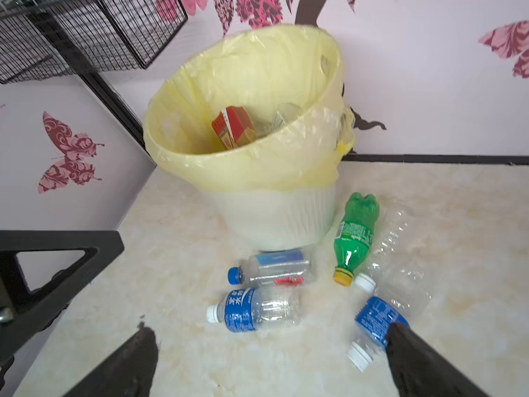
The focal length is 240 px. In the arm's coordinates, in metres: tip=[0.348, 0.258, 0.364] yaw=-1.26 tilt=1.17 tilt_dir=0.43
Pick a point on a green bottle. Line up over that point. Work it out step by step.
Green bottle: pixel (354, 235)
Spot straight below the gripper: (332, 388)
Offset right in the picture ≈ 0.075 m
Offset up in the picture ≈ 0.193 m
Picture right, in the arm's axes = (cos(yaw), sin(yaw)) = (cos(-1.26), sin(-1.26)) = (0.306, -0.952)
Picture up, in the arm's axes = (-sin(yaw), cos(yaw)) = (0.952, 0.306)
Move = offset right * picture right + offset up * picture up = 0.075 * (0.306, -0.952) + 0.193 * (0.952, 0.306) = (0.207, -0.012) m
Target = tip + move = (0.348, 0.258) + (0.207, -0.012) = (0.555, 0.246) m
Distance to move = sqrt(0.207^2 + (-0.012)^2) = 0.207 m
Lined up before moving (within 0.02 m)? 0.207 >= 0.02, so no
